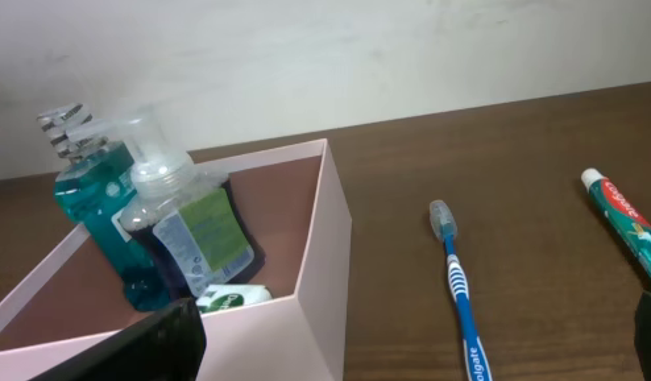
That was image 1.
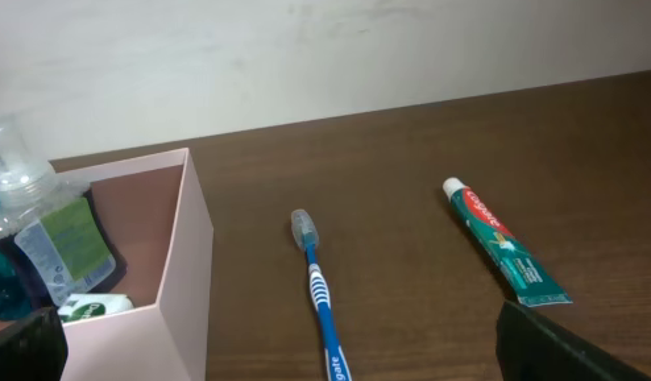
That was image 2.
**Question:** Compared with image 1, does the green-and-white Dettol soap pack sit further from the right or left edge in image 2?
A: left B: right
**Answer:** B

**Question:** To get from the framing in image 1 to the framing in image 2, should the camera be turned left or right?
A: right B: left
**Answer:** A

